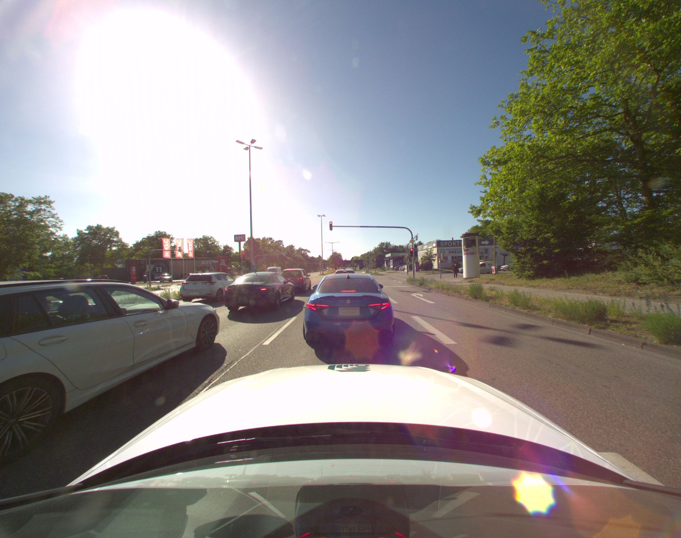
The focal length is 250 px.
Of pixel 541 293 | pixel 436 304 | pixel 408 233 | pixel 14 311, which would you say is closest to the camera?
pixel 14 311

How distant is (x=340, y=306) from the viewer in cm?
471

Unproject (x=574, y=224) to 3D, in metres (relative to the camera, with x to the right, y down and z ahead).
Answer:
(11.16, -2.08, 12.42)

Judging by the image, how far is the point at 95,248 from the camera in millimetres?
75915

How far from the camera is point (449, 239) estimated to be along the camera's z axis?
180 feet

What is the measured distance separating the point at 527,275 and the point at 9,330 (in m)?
18.9

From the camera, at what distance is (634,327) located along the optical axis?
5.25 metres

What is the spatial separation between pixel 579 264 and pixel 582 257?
1.37 feet

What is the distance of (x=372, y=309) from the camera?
4736mm

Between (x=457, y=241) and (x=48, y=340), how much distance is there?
59.1 m

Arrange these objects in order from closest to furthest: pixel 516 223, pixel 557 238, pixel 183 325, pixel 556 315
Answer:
1. pixel 183 325
2. pixel 556 315
3. pixel 557 238
4. pixel 516 223

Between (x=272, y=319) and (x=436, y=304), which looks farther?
(x=436, y=304)

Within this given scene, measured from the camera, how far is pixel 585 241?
1257 cm

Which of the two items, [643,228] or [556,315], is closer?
[556,315]

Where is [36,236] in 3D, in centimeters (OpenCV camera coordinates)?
(-2647, -262, 2184)

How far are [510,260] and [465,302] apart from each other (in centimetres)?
764

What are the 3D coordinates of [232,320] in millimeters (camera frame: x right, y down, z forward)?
(-3457, 1615, 7814)

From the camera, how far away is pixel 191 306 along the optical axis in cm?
460

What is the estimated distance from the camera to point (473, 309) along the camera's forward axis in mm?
9216

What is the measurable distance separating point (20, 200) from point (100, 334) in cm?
3020

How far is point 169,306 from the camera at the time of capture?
403 cm

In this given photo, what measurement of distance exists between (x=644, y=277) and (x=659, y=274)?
36 cm

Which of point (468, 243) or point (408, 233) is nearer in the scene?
point (468, 243)
